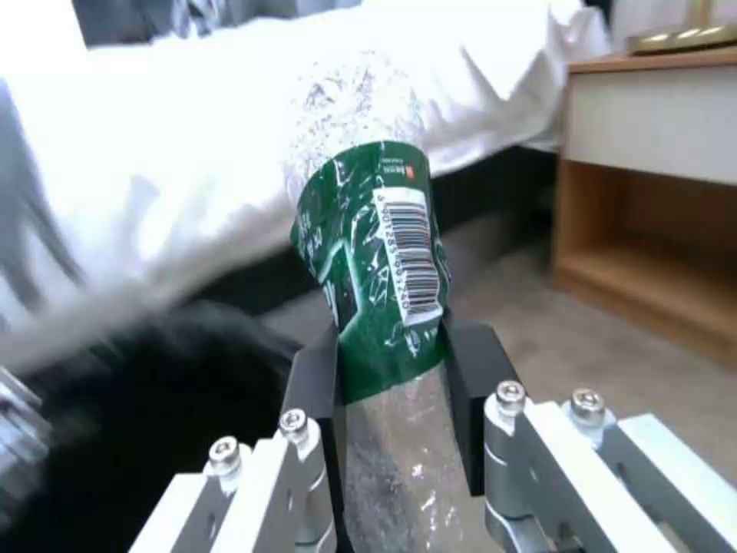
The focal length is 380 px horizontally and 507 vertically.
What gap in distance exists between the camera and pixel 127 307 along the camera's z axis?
0.53m

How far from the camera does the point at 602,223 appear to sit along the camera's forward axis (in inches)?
38.56

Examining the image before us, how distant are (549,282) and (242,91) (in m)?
0.84

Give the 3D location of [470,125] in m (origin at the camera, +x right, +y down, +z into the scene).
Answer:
(0.203, -0.215, 0.743)

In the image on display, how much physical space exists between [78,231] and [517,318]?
0.86 metres

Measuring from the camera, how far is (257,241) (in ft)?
1.97

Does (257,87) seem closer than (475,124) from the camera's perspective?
Yes

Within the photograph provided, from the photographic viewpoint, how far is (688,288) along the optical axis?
78.4 cm

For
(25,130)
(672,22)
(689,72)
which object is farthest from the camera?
(672,22)

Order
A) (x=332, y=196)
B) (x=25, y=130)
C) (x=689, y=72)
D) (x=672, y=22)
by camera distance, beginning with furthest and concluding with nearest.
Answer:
1. (x=672, y=22)
2. (x=689, y=72)
3. (x=25, y=130)
4. (x=332, y=196)

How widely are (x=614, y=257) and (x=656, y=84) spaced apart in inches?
13.84

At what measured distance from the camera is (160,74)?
51.1cm

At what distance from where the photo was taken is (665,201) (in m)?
0.93

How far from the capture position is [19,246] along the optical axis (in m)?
0.45

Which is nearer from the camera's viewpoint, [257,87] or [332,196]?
[332,196]

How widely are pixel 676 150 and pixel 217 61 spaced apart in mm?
794

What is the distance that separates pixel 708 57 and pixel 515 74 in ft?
0.97

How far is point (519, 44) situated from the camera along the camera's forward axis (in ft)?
2.20

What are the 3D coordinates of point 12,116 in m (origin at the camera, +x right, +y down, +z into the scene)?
(-0.417, -0.135, 0.440)

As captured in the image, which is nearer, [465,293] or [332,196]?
[332,196]

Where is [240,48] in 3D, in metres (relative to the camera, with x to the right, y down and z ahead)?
(-0.192, -0.250, 0.564)

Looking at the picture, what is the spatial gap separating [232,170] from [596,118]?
2.412 ft

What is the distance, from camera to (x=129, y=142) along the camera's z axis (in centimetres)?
49.2
